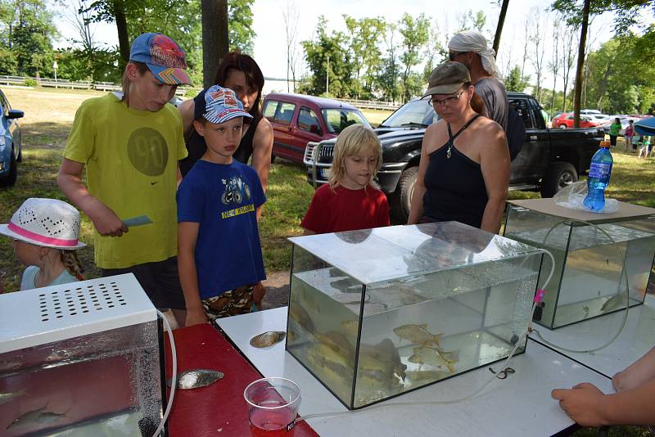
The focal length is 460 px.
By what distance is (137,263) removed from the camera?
91.1 inches

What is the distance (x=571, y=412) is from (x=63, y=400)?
4.53 ft

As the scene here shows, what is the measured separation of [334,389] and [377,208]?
1381 millimetres

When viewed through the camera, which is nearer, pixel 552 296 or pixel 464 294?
pixel 464 294

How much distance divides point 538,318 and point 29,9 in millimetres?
57500

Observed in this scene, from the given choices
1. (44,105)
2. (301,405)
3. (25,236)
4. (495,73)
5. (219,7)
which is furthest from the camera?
(44,105)

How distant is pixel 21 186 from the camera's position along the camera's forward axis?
306 inches

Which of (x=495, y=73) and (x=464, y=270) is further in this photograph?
(x=495, y=73)

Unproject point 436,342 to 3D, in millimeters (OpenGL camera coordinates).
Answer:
(352, -400, -1485)

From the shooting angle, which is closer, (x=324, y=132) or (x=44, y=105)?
(x=324, y=132)

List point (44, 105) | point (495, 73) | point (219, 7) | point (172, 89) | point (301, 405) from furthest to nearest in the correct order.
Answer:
point (44, 105) → point (219, 7) → point (495, 73) → point (172, 89) → point (301, 405)

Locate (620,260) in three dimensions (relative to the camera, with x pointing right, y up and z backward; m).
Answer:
(1.38, -0.20, -2.17)

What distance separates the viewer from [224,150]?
7.01 ft

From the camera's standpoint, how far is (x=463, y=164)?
2408mm

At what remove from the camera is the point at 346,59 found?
49781 millimetres

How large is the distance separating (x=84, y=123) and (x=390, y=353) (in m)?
1.69

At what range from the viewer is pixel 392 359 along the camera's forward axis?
139cm

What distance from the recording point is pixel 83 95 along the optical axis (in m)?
31.2

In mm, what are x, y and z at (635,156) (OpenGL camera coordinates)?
(12995, 2606, -19438)

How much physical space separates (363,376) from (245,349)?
54 centimetres

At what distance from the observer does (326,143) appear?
752 cm

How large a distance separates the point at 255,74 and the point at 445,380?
6.31 feet

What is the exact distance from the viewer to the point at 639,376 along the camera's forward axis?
152 cm
